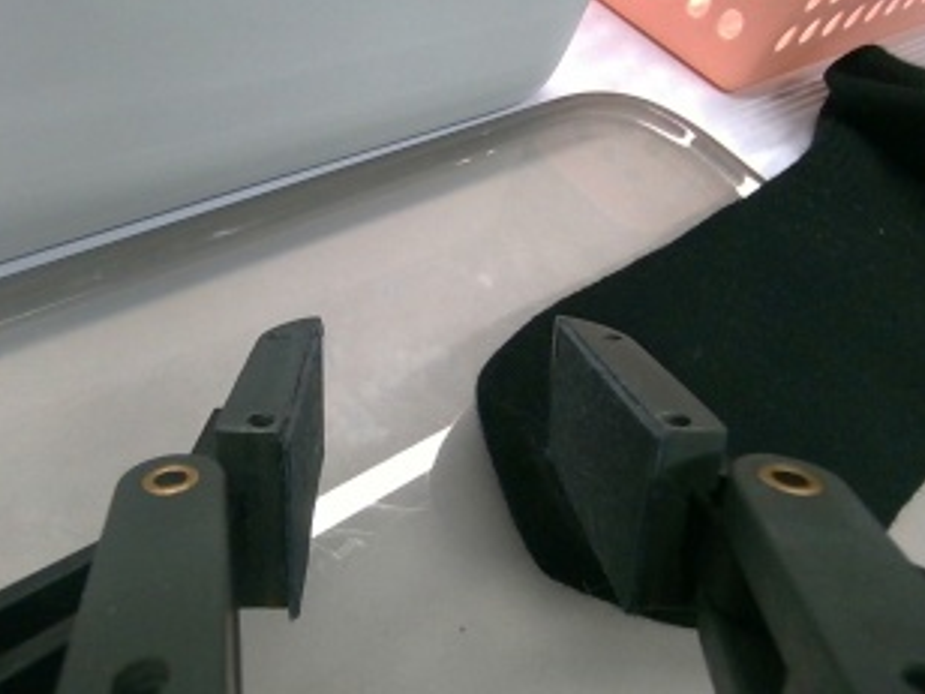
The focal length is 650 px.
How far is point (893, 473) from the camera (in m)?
0.15
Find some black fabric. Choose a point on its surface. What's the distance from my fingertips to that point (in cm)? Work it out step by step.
Where the fingertips would meet: at (425, 377), depth ≈ 11.4 cm
Black fabric: at (818, 307), depth ≈ 17.5 cm
Ahead = object depth - fingertip depth = 17.5 - 11.4 = 6.1 cm
Right of the fingertips ≈ 11.2 cm
Down from the fingertips ≈ -1.4 cm
Distance = √(ahead² + right² + down²) = √(6.1² + 11.2² + (-1.4)²) = 12.8 cm
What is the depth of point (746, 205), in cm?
19.7
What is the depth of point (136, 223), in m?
0.16
